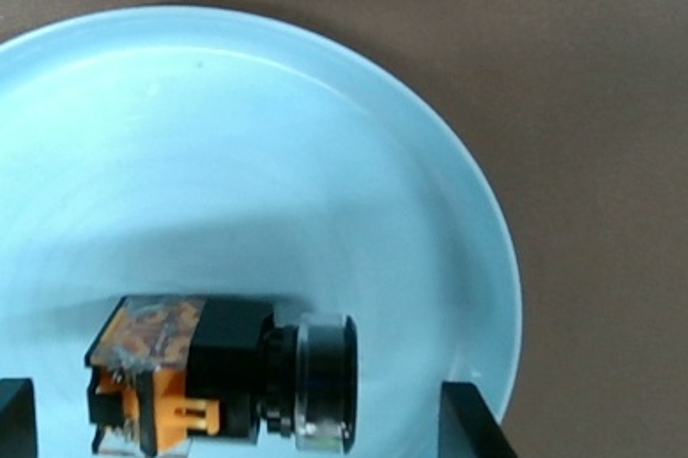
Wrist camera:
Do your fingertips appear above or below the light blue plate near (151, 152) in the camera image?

below

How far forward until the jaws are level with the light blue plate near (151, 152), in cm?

2.3 cm

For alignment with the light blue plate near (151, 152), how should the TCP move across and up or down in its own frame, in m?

left 0.024 m, then up 0.062 m

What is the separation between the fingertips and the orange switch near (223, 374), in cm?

1.1 cm

